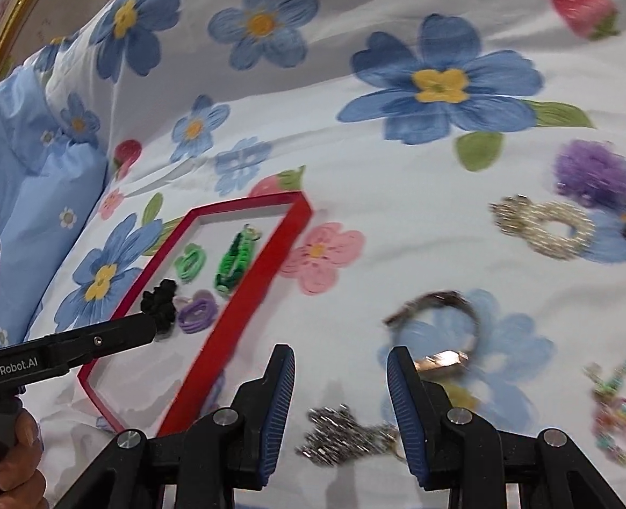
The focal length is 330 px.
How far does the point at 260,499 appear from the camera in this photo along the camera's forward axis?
16.6cm

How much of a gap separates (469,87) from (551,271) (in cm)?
30.2

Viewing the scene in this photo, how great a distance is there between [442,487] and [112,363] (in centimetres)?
40.0

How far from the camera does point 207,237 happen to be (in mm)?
420

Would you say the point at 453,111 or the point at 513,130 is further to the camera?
the point at 453,111

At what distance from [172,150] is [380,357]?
565mm

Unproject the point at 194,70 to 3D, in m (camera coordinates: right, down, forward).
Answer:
(-0.218, -0.331, 0.504)

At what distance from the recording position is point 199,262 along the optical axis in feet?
1.268

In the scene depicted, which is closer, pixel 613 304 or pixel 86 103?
pixel 613 304

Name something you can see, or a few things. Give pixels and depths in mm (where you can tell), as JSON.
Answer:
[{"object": "red-rimmed tray", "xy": [243, 298], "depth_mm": 274}, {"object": "light blue pillow", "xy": [7, 201]}, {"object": "metal bangle", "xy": [439, 330]}, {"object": "purple pom-pom", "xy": [592, 172], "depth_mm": 194}, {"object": "pearl ring", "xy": [547, 228]}]

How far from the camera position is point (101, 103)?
592 mm

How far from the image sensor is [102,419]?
0.268 meters

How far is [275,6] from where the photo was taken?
414 mm

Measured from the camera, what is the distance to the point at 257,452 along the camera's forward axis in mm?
67

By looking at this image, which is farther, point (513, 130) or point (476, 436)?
point (513, 130)

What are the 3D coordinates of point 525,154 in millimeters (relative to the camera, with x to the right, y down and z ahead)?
(204, -100, 264)

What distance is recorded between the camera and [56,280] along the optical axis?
0.563 metres

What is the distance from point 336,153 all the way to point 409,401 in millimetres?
341
